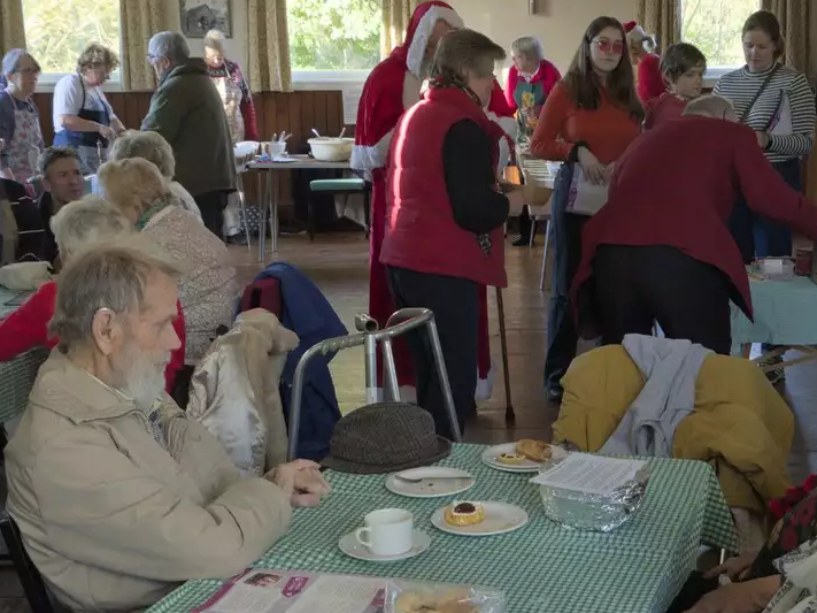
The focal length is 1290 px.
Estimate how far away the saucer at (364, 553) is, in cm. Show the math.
Opposite edges: (337, 545), (429, 547)
Physical size ≈ 14.8 cm
Apparent size = sqrt((429 - 337)^2 + (547 - 545)^2) = 92 px
Depth = focal length * physical size / apparent size = 1290 * 14.8 / 92 = 207.5 cm
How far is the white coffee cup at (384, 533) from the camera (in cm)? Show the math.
Opposite edges: (361, 533), (413, 533)
Physical size ≈ 8.2 cm
Apparent size = 413 - 361 = 52 px
Depth = focal length * physical size / apparent size = 1290 * 8.2 / 52 = 203.4 cm
